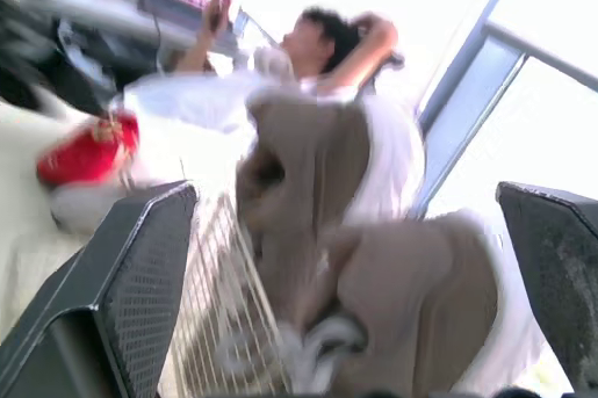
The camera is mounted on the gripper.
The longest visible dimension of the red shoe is 134 millimeters.
